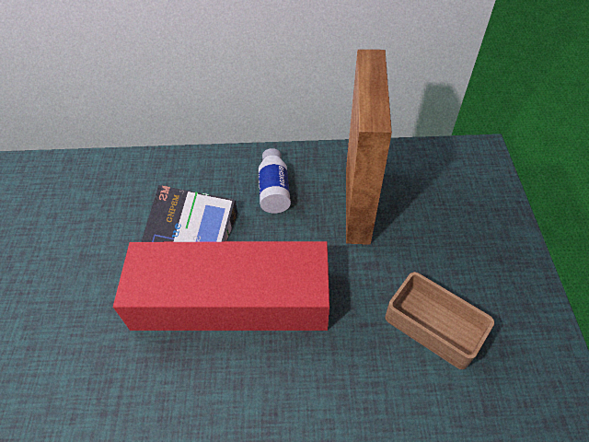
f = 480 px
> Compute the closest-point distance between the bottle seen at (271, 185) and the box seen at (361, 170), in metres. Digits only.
0.084
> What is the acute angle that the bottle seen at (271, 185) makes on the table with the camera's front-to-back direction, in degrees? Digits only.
3
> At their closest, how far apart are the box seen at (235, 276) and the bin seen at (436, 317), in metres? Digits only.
0.076
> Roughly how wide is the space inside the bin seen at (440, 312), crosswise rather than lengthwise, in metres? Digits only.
0.057
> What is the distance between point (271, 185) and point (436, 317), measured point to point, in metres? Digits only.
0.292
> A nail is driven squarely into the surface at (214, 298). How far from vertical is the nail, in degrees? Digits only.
0
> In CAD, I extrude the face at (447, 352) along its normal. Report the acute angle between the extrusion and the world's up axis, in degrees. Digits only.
89
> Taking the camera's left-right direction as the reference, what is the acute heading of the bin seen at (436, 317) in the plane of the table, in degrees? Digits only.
38
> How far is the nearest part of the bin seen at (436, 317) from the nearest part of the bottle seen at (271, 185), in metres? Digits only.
0.204
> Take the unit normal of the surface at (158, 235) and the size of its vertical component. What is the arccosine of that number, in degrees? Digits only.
22
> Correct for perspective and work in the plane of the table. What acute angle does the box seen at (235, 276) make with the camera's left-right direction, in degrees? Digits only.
1
